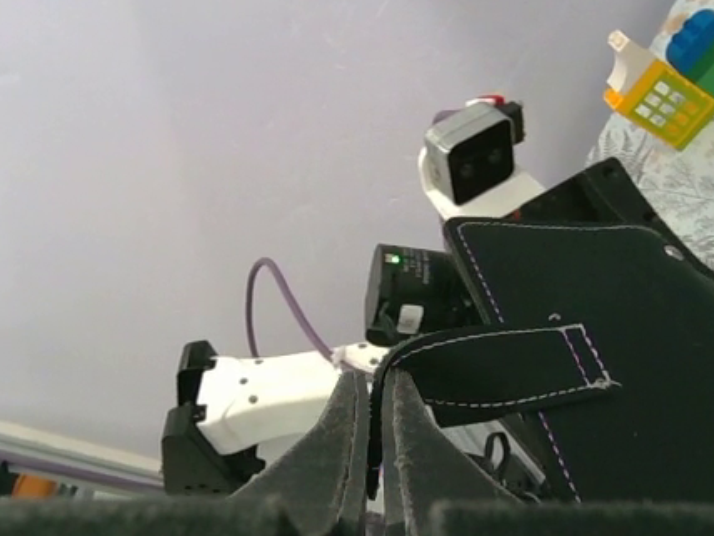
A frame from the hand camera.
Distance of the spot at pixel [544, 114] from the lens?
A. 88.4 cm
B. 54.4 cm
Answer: A
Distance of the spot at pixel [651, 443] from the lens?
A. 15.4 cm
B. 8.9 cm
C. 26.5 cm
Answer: A
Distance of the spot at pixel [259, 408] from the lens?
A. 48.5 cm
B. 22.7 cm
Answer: A
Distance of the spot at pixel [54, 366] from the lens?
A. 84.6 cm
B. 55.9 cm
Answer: A
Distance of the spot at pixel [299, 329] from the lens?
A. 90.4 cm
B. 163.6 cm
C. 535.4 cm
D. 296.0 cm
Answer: A
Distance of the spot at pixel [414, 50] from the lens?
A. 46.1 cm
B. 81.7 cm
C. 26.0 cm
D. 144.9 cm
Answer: B
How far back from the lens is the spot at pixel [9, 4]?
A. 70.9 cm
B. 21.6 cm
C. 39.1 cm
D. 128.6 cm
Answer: A
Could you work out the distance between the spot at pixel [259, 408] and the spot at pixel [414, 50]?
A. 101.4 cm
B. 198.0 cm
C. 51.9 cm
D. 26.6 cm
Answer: C
